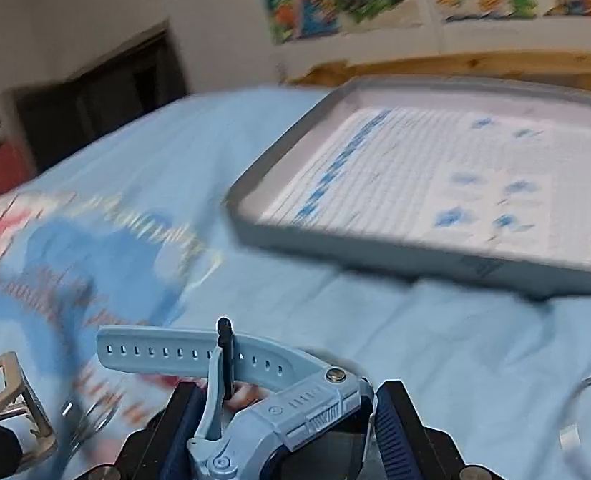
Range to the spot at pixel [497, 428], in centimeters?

15.2 cm

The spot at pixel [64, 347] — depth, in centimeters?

24.7 cm

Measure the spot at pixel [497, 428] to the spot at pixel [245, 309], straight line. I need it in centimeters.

16.4 cm

